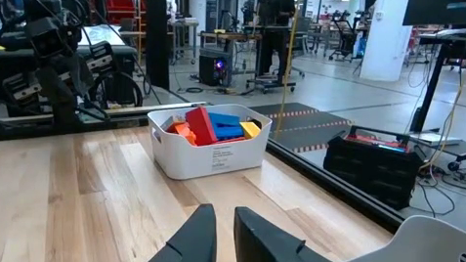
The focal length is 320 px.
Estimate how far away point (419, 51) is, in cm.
480.0
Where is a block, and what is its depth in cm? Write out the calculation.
Position in the image: (197, 118)
Opposite edges: (194, 109), (209, 144)
Size in pixels = sqrt((209 - 194)^2 + (144 - 109)^2) = 38 px
True size: about 6.4 cm
Distance from the camera = focal length * true size / size in pixels = 320 * 6.4 / 38 = 53.9 cm
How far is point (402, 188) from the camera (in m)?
1.975
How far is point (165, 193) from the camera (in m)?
0.472
